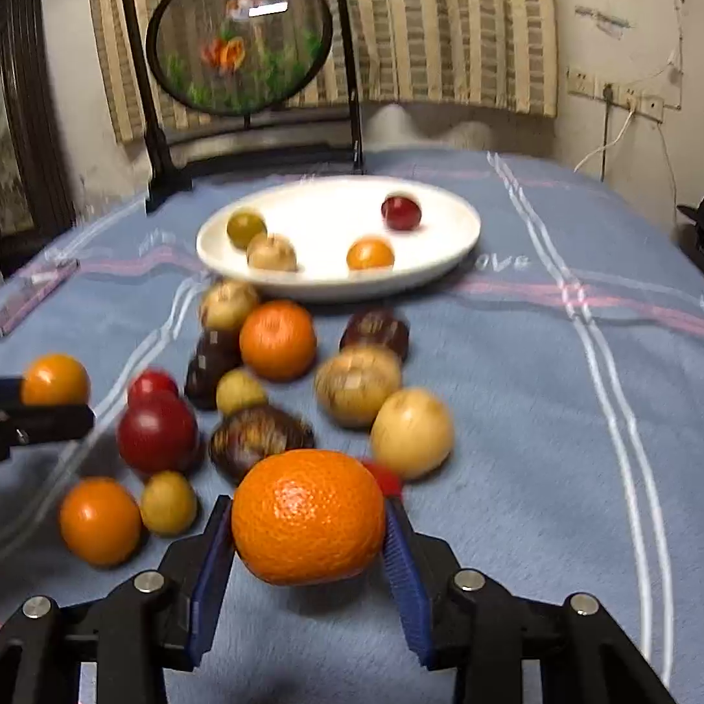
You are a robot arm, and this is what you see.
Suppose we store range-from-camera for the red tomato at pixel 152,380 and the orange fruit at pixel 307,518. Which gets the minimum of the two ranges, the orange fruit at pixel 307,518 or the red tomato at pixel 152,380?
the orange fruit

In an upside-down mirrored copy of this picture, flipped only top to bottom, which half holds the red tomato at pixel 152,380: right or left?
left

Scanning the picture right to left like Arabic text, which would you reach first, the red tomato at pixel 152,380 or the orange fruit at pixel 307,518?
the orange fruit

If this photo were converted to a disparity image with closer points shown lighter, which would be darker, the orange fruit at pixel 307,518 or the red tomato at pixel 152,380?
the red tomato

